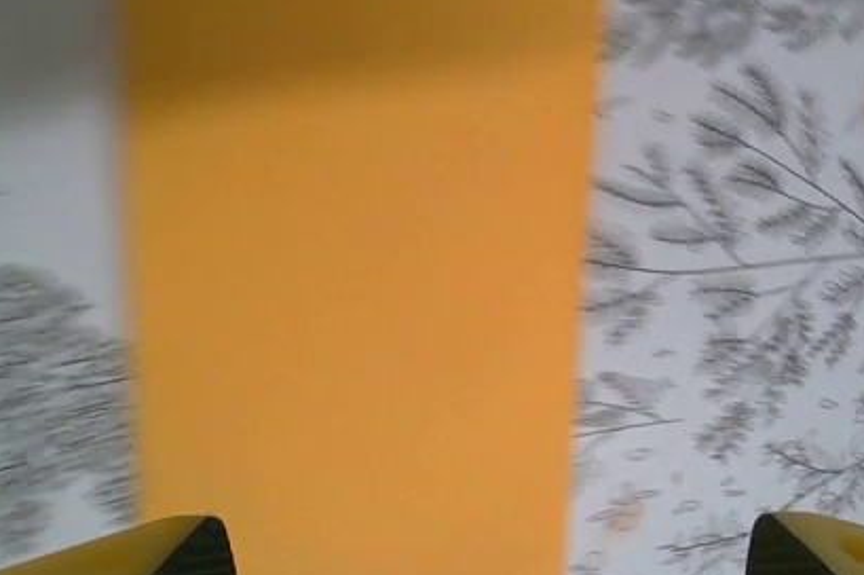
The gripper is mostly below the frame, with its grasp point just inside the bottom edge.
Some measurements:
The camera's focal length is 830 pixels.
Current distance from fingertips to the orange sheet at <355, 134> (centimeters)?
The gap is 10.9 centimeters.
